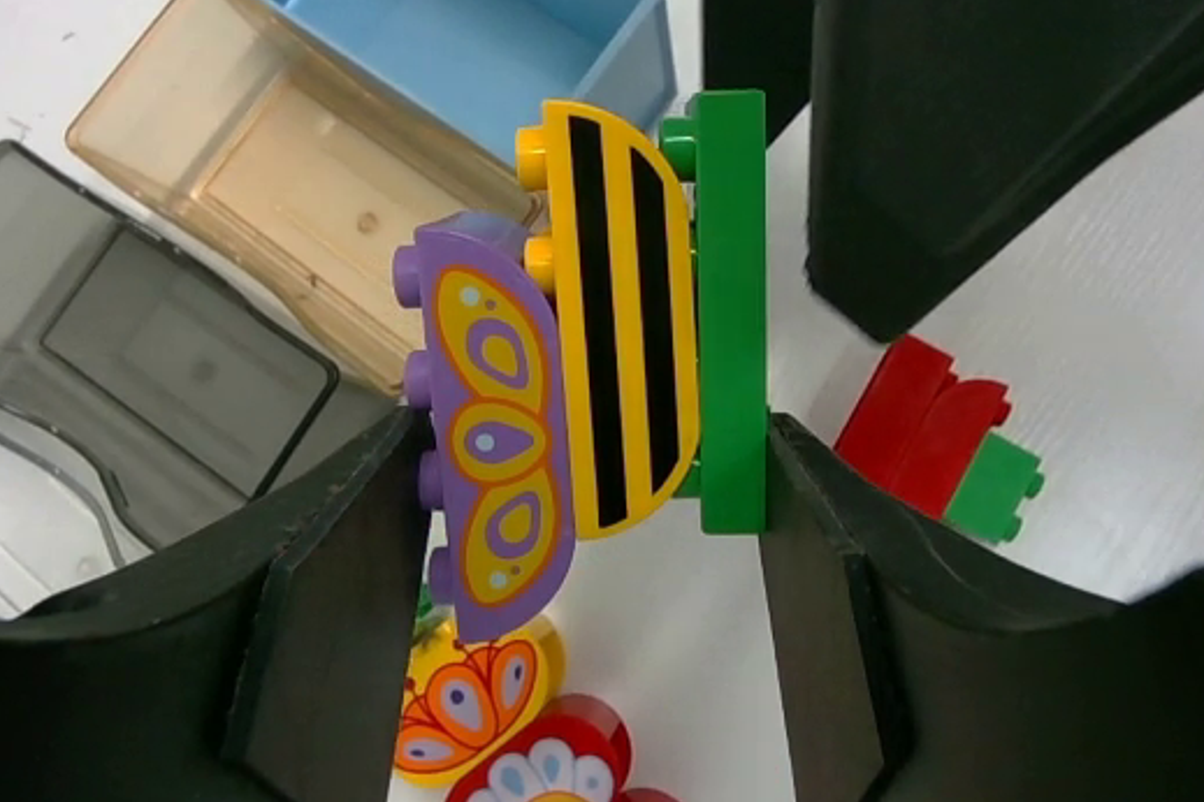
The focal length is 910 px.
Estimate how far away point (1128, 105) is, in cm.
8.5
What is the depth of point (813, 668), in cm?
10.3
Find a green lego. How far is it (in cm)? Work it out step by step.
Position in the image: (715, 142)
Edges: (711, 93), (716, 532)
Apparent span = sqrt((716 - 711)**2 + (532 - 93)**2) = 439 px
Physical span ~ 6.3 cm
Depth = focal length * physical span / apparent span = 910 * 6.3 / 439 = 13.1 cm
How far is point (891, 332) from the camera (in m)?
0.10
